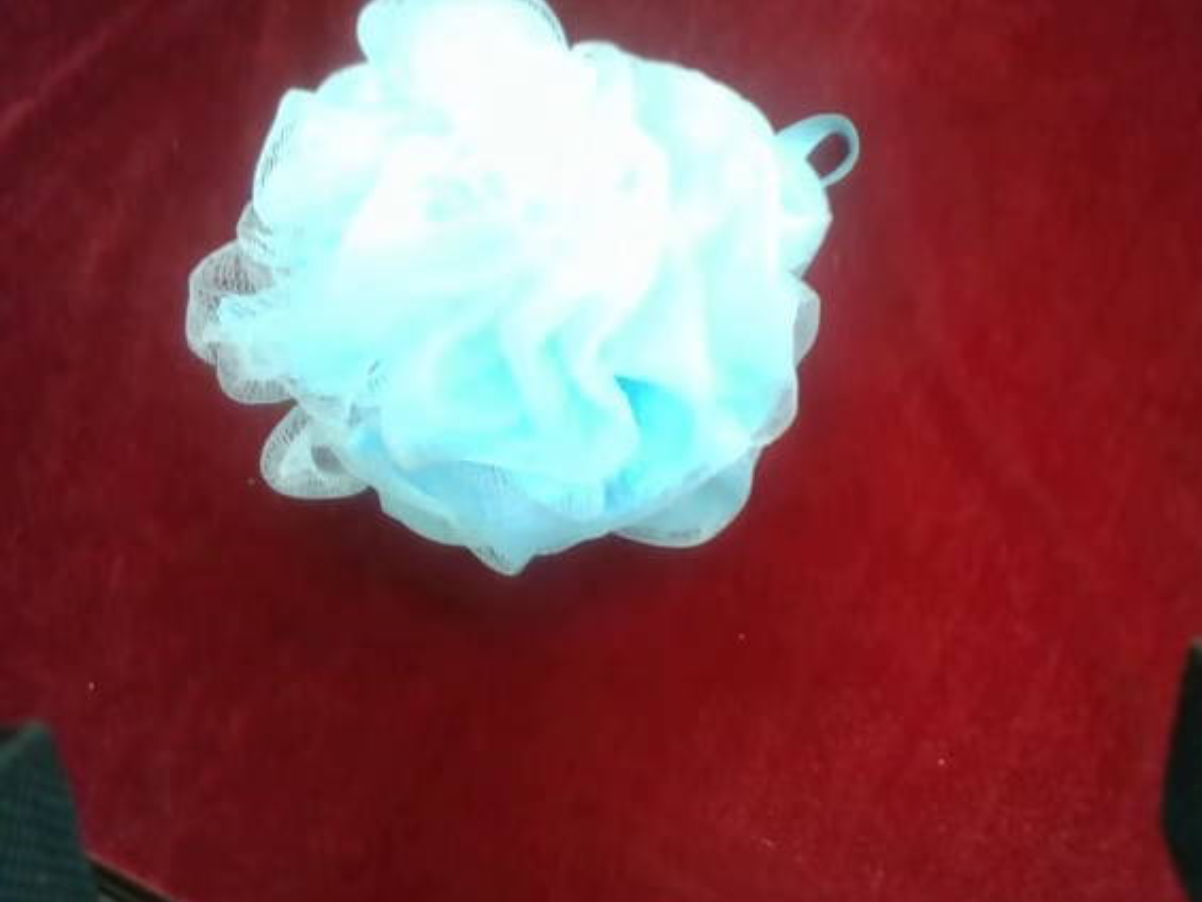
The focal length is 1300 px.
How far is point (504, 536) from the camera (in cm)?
29.8
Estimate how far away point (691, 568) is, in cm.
34.9
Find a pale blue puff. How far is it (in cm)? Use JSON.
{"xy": [512, 267], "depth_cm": 26.9}
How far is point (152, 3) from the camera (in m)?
0.433
